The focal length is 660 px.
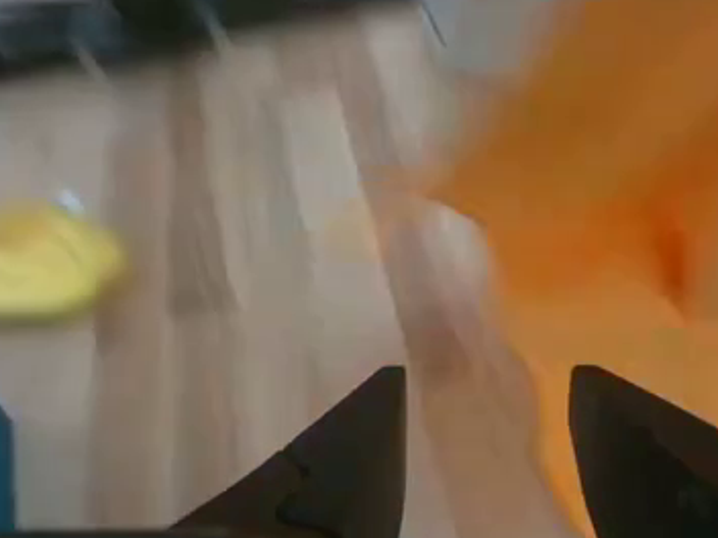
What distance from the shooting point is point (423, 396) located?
1.137 feet

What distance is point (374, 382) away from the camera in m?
0.095

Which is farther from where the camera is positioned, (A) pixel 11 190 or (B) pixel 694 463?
(A) pixel 11 190

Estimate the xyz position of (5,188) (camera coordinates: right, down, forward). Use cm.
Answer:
(-25.0, -5.7, 49.7)

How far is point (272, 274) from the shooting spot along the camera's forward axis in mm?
414

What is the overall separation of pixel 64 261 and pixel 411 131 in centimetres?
24.3

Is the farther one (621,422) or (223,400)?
(223,400)

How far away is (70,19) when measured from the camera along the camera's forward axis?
0.589 metres

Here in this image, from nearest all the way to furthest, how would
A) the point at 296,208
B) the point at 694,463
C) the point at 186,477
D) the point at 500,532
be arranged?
the point at 694,463 → the point at 500,532 → the point at 186,477 → the point at 296,208

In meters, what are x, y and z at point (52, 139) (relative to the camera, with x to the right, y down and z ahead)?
(-0.230, -0.098, 0.526)

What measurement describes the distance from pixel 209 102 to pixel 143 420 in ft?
0.883

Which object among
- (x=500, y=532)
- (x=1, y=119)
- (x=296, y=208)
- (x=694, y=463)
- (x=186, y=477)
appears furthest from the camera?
(x=1, y=119)

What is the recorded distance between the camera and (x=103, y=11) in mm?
585

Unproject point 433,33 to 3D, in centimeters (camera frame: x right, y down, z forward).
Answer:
(6.0, -18.6, 52.3)

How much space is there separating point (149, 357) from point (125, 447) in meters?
0.054

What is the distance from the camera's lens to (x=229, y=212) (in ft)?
1.485

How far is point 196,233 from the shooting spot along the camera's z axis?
0.444 meters

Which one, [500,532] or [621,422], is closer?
[621,422]

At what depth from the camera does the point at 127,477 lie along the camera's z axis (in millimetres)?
345

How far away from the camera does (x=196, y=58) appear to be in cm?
57.2

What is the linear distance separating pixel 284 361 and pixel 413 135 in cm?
19.7

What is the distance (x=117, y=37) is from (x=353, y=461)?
1.891 feet

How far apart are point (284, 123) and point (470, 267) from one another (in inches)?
7.71
